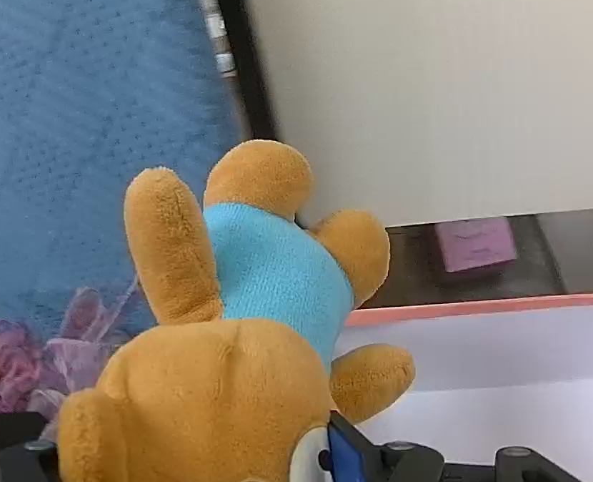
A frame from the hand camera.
The camera sees pixel [268, 355] at a depth of 4.4 inches.
The distance from the camera to pixel [294, 269] is 5.4 inches.
Out of pixel [228, 0] and pixel [440, 138], closest to the camera is pixel [228, 0].
